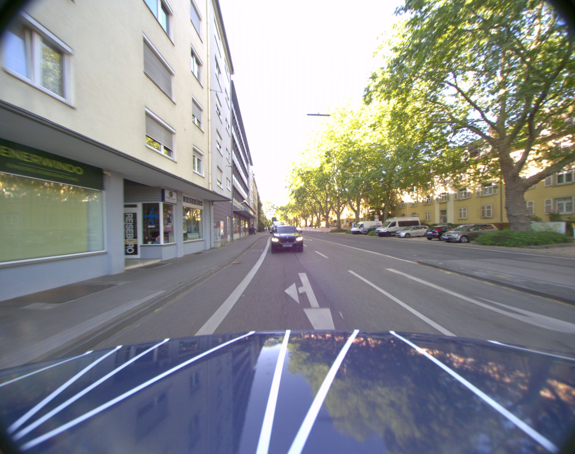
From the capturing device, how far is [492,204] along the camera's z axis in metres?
26.5

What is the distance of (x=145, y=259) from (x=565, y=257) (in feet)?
64.0

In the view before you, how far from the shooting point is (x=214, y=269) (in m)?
7.76

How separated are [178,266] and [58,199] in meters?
4.03

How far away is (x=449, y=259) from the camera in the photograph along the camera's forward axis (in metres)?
8.96

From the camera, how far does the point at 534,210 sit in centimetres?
2226

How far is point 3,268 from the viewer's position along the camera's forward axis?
435cm

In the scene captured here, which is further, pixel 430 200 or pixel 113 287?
pixel 430 200

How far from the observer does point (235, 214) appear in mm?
23198

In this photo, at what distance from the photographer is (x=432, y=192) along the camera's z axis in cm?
3618

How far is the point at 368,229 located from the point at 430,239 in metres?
13.0

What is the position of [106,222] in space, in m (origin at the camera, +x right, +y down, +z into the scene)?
(-5.41, -0.19, 5.98)

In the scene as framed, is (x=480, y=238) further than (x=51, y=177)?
Yes

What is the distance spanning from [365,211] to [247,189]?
38.4m

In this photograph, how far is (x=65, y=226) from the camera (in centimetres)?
553

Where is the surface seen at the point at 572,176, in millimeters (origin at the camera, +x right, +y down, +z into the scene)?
(27197, -5053, 19376)

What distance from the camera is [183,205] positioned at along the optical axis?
10.2m

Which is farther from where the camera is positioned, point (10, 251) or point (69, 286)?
point (69, 286)

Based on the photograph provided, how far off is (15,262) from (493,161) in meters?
33.3

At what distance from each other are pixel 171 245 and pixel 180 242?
0.41m

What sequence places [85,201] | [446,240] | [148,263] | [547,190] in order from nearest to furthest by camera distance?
[85,201] → [148,263] → [446,240] → [547,190]

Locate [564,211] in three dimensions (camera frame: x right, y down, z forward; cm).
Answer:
(2750, -181, 2013)

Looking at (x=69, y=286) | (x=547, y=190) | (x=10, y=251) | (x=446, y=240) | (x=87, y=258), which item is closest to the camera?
(x=10, y=251)
